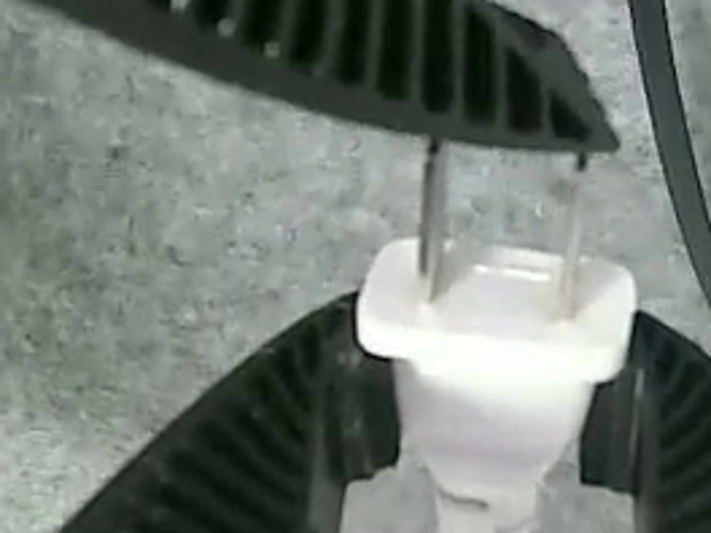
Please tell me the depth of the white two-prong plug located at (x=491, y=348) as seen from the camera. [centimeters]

I'd estimate 11.6 cm.

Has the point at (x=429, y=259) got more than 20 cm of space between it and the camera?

no

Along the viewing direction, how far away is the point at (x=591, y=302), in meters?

0.119 m.

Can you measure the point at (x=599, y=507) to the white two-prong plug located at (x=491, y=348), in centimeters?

Around 14.0 cm, point to point.

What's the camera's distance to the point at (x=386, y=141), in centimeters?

21.1 cm from the camera.

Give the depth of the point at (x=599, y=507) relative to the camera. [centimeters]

Looks like 24.5 cm.

